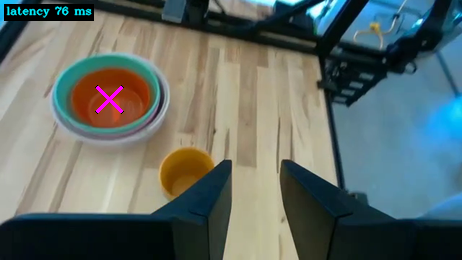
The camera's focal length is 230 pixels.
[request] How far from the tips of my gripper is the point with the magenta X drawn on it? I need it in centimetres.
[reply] 40 cm.
